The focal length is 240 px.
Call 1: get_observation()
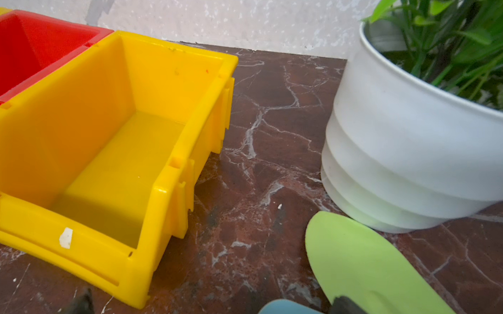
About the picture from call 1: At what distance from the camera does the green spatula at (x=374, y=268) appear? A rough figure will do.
18 cm.
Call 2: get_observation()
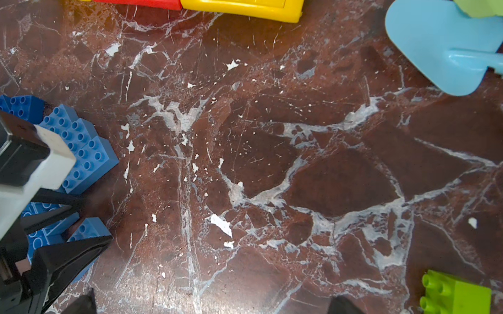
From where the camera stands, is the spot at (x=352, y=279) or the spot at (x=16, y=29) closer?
The spot at (x=352, y=279).
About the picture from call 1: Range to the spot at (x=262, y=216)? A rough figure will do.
20 cm.
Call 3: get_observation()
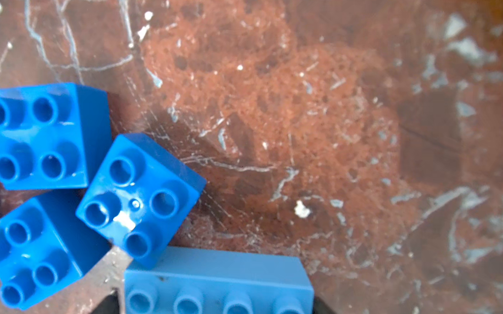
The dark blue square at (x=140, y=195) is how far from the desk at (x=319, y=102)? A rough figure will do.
7 cm.
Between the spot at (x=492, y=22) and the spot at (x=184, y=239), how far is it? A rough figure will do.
12 cm.
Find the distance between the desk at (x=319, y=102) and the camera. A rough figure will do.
9 cm.
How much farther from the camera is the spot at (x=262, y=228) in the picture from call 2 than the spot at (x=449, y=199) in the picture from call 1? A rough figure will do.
7 cm.
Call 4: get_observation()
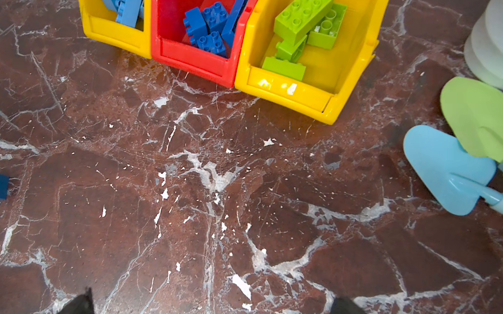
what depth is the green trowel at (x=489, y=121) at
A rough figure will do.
31 cm.
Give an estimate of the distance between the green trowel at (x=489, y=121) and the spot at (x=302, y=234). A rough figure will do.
23 cm.
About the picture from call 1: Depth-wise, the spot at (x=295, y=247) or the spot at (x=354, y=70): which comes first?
The spot at (x=354, y=70).
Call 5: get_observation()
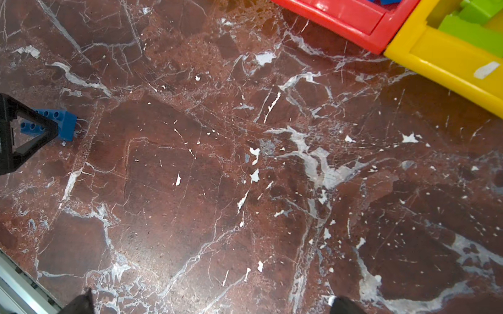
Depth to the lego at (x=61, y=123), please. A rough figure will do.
26 cm.
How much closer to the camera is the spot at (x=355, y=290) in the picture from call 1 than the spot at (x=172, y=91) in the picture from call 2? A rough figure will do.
10 cm.
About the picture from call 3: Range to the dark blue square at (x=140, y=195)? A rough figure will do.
7 cm.
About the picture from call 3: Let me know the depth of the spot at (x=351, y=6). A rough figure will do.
9 cm.
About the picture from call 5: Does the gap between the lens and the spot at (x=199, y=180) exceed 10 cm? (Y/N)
Y.
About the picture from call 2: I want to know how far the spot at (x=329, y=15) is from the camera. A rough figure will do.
26 cm.
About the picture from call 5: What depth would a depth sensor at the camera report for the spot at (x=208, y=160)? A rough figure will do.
26 cm.
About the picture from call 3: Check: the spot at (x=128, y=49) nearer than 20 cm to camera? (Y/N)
Y.
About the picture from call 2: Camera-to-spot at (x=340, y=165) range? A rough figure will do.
24 cm.
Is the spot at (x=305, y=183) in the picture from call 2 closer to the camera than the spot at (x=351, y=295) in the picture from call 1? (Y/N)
N.
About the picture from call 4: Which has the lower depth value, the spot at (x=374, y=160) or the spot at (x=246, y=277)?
The spot at (x=246, y=277).
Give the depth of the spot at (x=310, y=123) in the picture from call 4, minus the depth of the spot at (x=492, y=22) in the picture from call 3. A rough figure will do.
22 cm.
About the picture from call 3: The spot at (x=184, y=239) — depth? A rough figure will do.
9 cm.
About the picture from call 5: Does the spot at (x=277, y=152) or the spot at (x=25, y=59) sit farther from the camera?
The spot at (x=25, y=59).
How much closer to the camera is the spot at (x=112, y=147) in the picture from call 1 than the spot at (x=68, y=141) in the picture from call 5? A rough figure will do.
6 cm.
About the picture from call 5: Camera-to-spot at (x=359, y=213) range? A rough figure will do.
24 cm.
